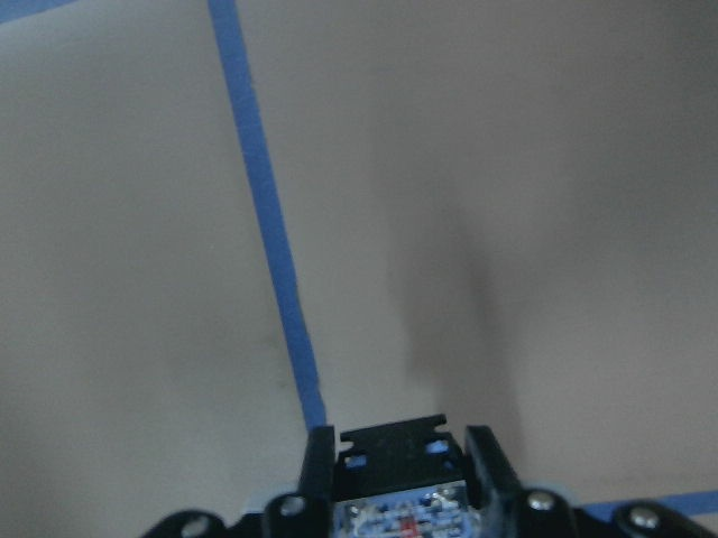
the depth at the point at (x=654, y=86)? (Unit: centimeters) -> Close to 17.5 cm.
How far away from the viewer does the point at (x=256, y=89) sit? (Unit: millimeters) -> 193 mm from the camera.
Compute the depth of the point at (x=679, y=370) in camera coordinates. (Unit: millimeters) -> Roughly 192 mm.
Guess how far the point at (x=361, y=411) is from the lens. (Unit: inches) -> The camera is 8.3 in from the point at (x=361, y=411).
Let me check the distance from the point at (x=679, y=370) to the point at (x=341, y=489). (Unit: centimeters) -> The distance is about 13.6 cm.
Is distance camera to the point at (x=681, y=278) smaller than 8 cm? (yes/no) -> No
